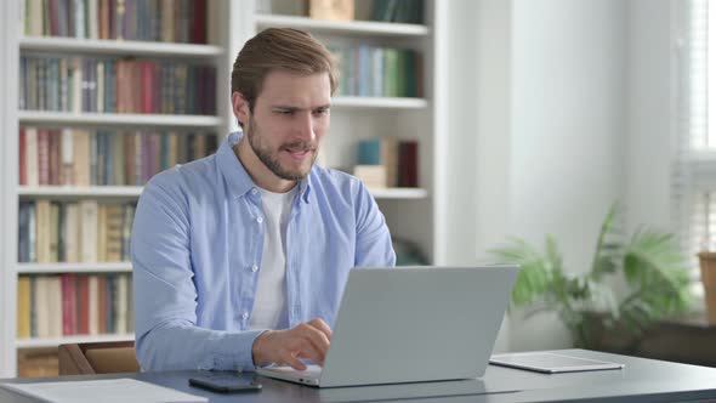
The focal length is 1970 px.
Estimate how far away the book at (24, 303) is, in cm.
723.8
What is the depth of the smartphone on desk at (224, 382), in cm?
304.2
